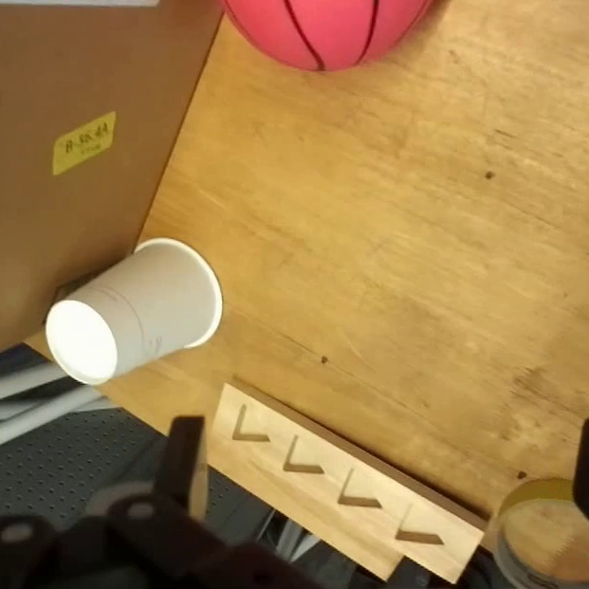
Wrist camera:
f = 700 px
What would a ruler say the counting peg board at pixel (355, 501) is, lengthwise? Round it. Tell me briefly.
Measured end to end, the counting peg board at pixel (355, 501) is approximately 21 cm.
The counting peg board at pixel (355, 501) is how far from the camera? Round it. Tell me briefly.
The counting peg board at pixel (355, 501) has a depth from the camera of 52 cm.
